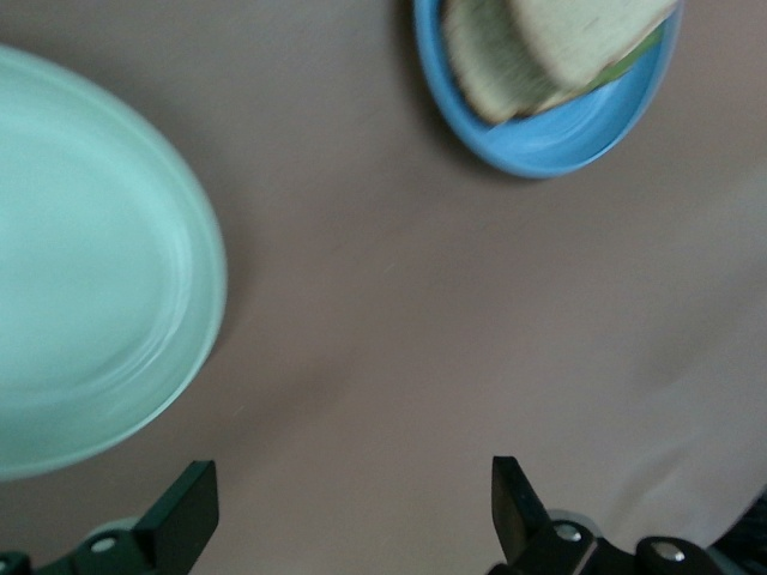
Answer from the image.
How big is the sideways gap from the hand to the blue plate near column 575, row 137, and which way in cm?
Answer: right 14.5
For alignment with the mint-green plate near column 84, row 265, how should the TCP move sideways and vertically in the tool frame in cm?
Answer: left 14.3, up 7.0
I'd like to know the vertical offset, gripper frame, from my fingers' line to the blue plate near column 575, row 137. In cm, please.
Answer: up 15.8
